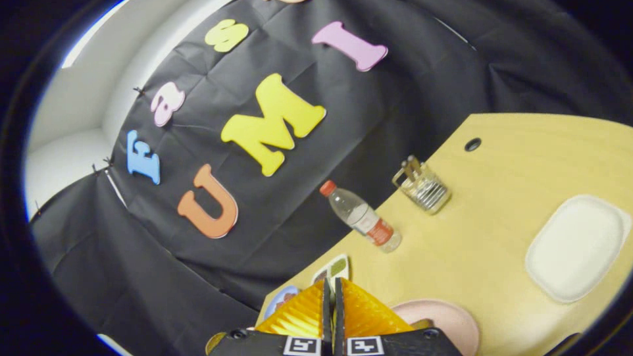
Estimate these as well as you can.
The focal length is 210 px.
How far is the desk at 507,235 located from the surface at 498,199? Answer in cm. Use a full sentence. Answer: The distance separating the desk at 507,235 and the surface at 498,199 is roughly 10.0 centimeters.
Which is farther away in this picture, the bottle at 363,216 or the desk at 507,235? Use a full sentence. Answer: From the camera's viewpoint, the farther of the bottle at 363,216 and the desk at 507,235 is the bottle.
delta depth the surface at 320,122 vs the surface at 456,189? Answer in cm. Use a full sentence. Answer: Compared with the surface at 456,189, the surface at 320,122 is farther from the lens by 35.5 centimeters.
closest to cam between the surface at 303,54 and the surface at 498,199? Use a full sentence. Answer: Between the surface at 303,54 and the surface at 498,199, the one more in the foreground is the surface at 498,199.
